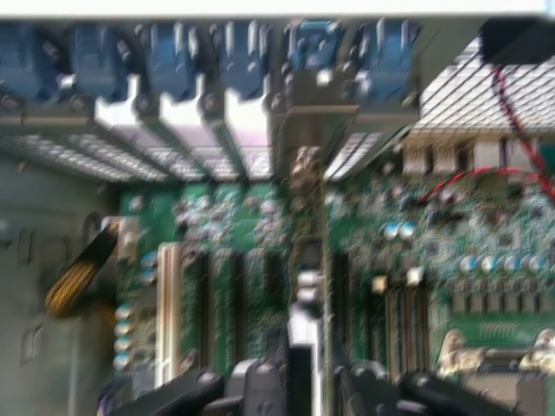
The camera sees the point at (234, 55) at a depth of 9.1 cm.
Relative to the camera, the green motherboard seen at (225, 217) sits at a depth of 21.3 cm.
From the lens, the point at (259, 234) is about 21.2 cm away.
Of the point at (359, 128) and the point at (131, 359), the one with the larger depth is the point at (131, 359).
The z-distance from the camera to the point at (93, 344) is 19.2 cm.
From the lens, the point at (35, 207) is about 15.0 cm away.
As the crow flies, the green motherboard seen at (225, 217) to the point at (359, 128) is 12.0 cm.
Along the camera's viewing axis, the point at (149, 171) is 18.3 cm out.
